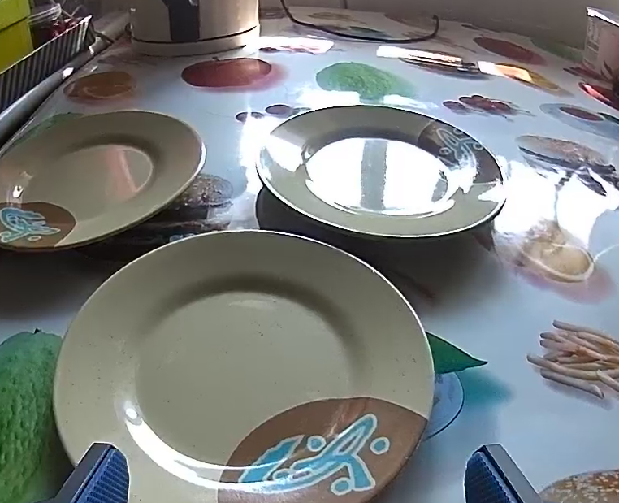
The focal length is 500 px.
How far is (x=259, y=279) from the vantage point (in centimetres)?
22.6

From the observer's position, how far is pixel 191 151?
29.1 cm

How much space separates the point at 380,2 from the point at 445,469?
69.8 cm

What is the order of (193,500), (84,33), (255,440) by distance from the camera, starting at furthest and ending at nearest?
(84,33) > (255,440) > (193,500)

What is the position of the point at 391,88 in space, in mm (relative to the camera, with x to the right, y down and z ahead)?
(72, -146, 423)

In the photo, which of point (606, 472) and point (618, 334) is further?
point (618, 334)

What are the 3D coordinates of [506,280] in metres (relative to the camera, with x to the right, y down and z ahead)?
(0.101, 0.013, 0.242)

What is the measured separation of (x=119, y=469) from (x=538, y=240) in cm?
25.2

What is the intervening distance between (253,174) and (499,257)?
15.2 centimetres

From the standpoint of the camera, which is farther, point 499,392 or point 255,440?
point 499,392

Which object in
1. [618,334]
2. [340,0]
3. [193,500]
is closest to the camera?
[193,500]

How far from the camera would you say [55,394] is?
164mm

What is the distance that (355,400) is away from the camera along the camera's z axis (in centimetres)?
18.1

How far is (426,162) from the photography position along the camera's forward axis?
30.6 centimetres

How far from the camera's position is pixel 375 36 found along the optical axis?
1.822 ft

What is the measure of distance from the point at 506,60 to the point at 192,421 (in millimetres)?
553

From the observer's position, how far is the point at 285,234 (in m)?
0.238

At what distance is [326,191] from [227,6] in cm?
30.3

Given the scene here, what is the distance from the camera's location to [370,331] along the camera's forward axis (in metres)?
0.203

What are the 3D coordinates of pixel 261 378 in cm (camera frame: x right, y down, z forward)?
(-1.9, 4.9, 18.9)

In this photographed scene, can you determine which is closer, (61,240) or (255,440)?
(255,440)

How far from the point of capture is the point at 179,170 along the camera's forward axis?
11.00 inches

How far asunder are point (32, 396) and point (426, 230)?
19.6 cm
